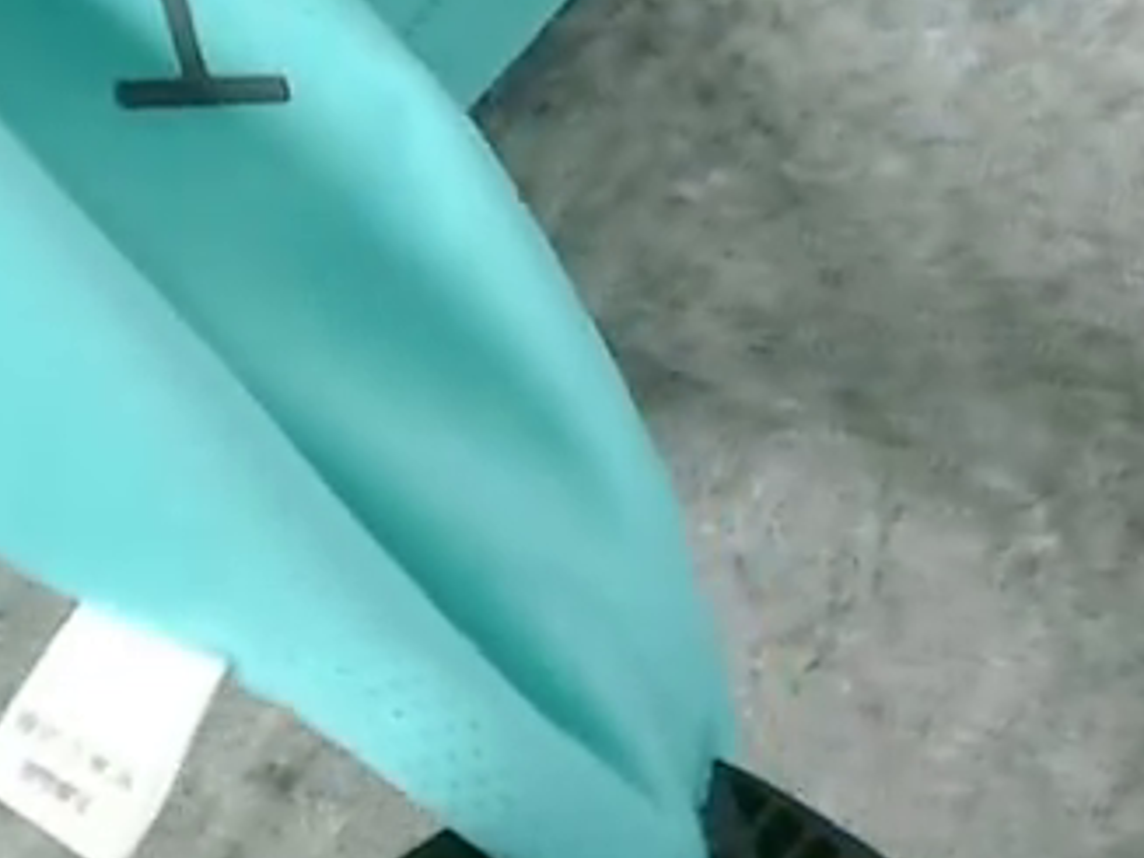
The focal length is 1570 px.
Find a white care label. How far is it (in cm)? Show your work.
Location: (85, 751)
Edges: (22, 683), (178, 776)
Size in the image = sqrt((178 - 22)^2 + (776 - 683)^2) = 182 px
Physical size ≈ 2.3 cm
Depth = focal length * physical size / size in the image = 1570 * 2.3 / 182 = 19.8 cm
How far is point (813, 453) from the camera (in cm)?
20.9
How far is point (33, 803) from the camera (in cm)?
20.6
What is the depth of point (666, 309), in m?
0.20
